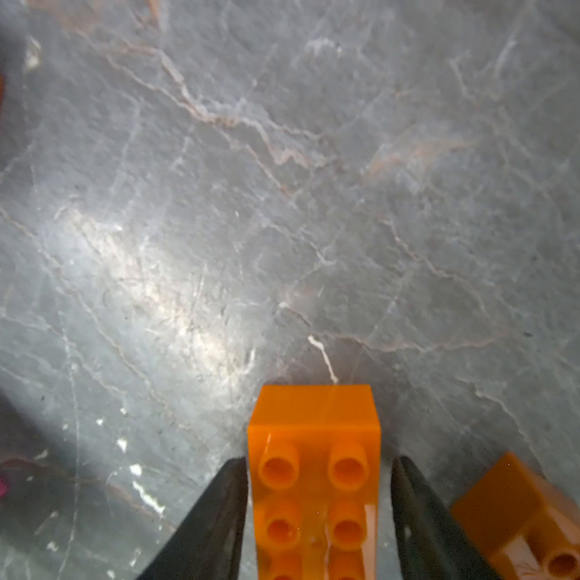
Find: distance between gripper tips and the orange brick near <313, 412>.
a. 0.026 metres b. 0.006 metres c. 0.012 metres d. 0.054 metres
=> a. 0.026 metres
